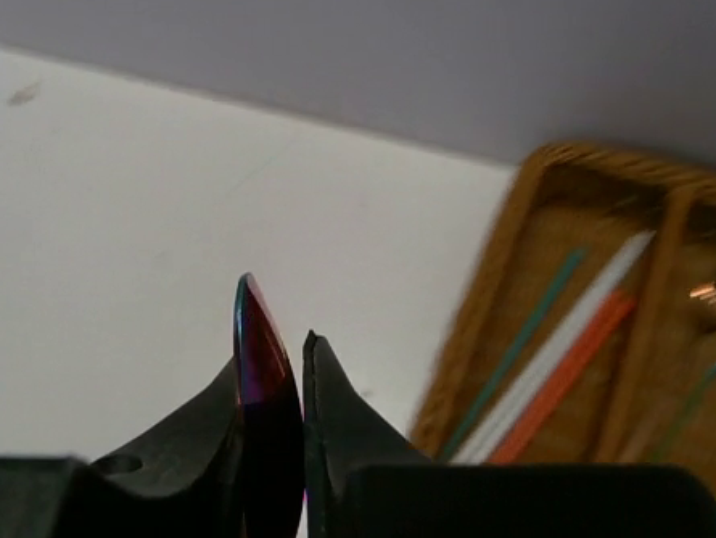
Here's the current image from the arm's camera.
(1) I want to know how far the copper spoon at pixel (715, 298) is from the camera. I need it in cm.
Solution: Around 43.1 centimeters.
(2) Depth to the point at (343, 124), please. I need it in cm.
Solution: The camera is 56.5 centimeters from the point at (343, 124).
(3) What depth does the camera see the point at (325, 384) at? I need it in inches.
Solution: The depth is 4.3 inches.
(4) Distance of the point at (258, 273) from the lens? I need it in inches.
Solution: I'd estimate 19.4 inches.
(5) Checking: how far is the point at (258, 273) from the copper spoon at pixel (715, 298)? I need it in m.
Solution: Best guess: 0.321 meters.
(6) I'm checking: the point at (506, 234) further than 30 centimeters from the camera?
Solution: yes
